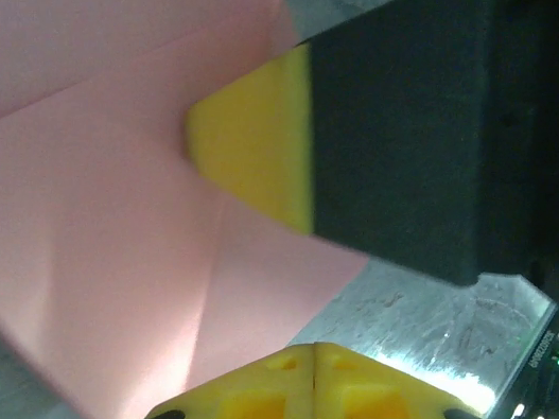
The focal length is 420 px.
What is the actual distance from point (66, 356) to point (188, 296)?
0.099 feet

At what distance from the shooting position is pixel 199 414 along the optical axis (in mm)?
63

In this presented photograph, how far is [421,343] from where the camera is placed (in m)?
0.198

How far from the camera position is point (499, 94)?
76 millimetres

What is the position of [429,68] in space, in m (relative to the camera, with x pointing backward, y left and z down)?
(-0.069, -0.026, -0.024)

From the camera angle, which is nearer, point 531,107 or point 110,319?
point 531,107

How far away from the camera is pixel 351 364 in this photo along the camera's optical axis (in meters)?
0.078

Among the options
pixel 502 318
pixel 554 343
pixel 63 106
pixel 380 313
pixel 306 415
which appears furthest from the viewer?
pixel 554 343

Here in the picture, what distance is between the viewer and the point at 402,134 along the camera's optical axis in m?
0.073

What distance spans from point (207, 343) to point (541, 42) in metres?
0.106

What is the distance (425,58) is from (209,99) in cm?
4.5

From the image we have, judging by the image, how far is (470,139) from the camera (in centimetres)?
7.1

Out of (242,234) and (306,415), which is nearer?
(306,415)

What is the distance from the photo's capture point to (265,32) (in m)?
0.114

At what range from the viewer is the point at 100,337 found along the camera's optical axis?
9.8 cm

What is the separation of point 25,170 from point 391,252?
7.3cm

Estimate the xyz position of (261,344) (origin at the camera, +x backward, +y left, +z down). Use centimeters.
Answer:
(-13.0, 0.5, 4.2)

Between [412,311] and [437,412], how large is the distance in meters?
0.134

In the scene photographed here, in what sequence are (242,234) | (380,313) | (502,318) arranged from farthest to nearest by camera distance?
(502,318) > (380,313) > (242,234)

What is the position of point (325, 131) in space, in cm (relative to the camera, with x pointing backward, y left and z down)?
(-7.4, -0.8, -1.4)

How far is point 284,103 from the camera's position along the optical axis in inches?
2.93

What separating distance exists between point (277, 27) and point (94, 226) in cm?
7.1

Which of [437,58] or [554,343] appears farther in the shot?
[554,343]
